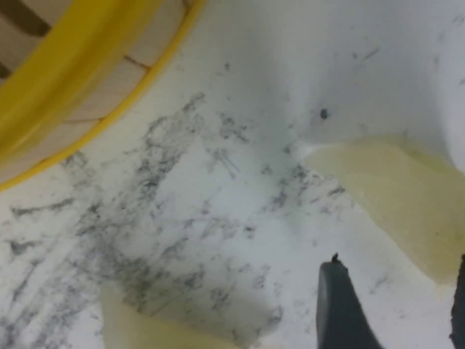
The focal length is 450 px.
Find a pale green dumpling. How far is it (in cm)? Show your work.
Pixel: (421, 201)
Opposite edges: (376, 223), (438, 156)
Size in pixels = √((438 - 376)² + (223 - 156)²) = 91 px
True size ≈ 2.8 cm
Distance from the camera = focal length × true size / size in pixels = 450 × 2.8 / 91 = 13.8 cm
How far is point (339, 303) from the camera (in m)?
0.092
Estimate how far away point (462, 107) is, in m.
0.140
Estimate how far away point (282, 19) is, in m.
0.134
